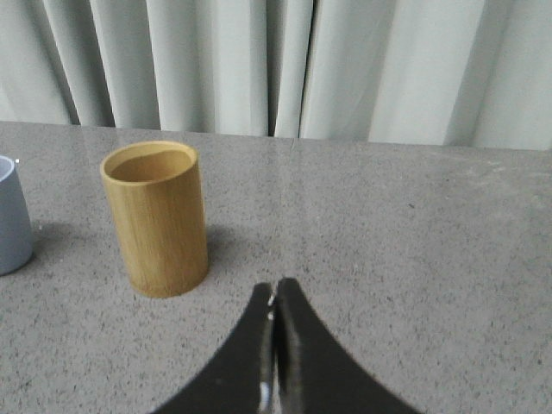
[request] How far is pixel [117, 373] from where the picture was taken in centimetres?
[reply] 33.6 centimeters.
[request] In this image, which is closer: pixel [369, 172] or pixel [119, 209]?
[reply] Pixel [119, 209].
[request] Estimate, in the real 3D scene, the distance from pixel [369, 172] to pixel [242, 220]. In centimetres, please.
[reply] 21.1 centimeters.
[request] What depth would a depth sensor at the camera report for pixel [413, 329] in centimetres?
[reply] 37.4 centimeters.
